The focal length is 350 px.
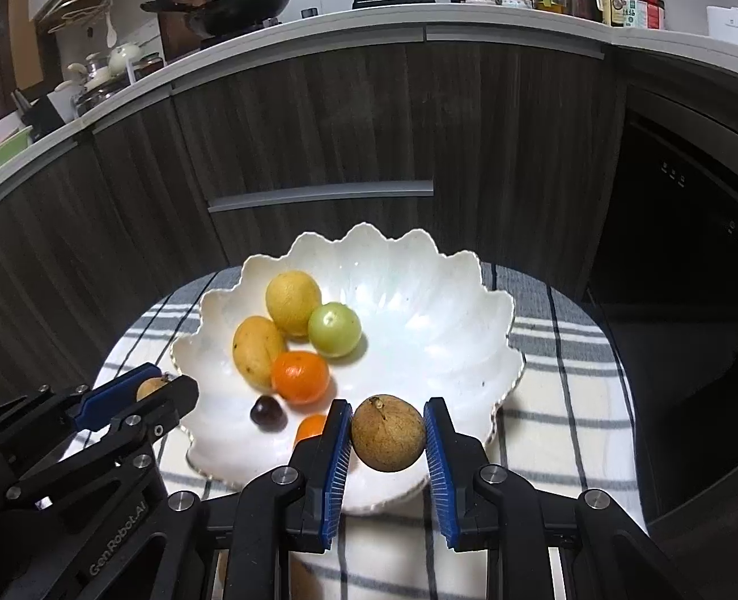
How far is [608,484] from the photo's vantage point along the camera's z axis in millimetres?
191

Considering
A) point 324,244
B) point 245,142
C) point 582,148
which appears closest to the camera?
point 324,244

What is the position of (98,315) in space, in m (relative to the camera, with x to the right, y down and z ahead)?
(-0.843, 0.034, 0.847)

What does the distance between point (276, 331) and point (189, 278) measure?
0.891m

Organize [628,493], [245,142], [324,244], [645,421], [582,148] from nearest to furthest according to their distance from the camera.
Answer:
[628,493]
[324,244]
[645,421]
[582,148]
[245,142]

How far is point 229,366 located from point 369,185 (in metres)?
0.568

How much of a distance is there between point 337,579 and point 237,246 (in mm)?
893

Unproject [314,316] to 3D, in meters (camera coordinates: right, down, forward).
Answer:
(-0.047, 0.014, 0.302)

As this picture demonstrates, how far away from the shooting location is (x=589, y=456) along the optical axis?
212mm

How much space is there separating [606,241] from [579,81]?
1.187ft

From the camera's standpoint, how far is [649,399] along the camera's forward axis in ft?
1.501

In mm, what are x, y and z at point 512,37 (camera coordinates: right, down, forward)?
(257, -496, 476)

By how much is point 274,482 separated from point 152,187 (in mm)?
1024

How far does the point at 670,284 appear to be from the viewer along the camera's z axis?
0.409 metres

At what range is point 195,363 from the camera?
0.280 metres

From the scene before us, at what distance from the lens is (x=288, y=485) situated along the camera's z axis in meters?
0.071

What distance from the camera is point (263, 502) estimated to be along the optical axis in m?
0.065

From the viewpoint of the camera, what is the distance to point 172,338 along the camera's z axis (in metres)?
0.380

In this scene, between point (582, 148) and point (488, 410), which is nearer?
point (488, 410)

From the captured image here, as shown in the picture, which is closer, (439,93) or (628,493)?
(628,493)

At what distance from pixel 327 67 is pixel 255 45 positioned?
0.161m

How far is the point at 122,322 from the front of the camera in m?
0.955

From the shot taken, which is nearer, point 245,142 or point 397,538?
point 397,538
